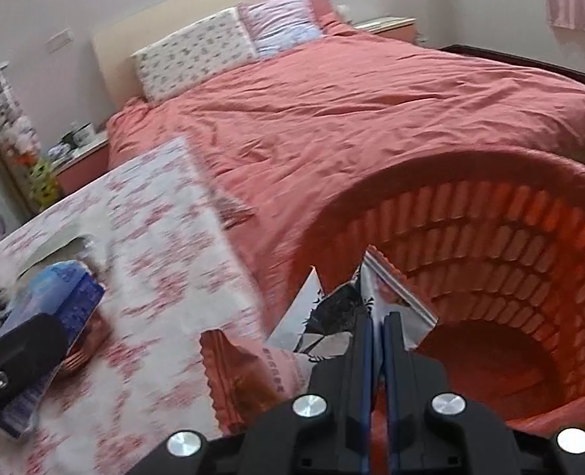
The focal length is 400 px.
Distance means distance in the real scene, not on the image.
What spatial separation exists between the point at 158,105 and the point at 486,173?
210.8 cm

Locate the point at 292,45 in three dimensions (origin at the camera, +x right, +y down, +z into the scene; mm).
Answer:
(-42, -1117, 2185)

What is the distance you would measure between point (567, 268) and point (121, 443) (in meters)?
0.384

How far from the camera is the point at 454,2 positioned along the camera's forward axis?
266.8 cm

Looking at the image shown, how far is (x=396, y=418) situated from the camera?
0.076 m

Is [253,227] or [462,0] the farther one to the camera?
[462,0]

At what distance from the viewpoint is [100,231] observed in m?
0.432

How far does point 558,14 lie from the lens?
1.838m

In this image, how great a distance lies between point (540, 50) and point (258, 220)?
252.5 cm

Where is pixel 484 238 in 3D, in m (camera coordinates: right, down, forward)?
(0.194, 0.001, 0.378)

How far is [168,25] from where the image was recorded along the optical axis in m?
2.128

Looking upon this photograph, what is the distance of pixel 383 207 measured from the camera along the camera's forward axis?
37.1cm

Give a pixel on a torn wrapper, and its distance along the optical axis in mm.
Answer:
(338,321), 126 mm

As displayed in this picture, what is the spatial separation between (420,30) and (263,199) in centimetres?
267.3

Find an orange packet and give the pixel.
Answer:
(250, 380)

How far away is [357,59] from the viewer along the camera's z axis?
1.673 m

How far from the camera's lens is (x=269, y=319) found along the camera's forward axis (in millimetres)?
257

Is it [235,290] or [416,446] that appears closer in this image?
[416,446]

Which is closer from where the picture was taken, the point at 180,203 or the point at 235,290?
the point at 235,290
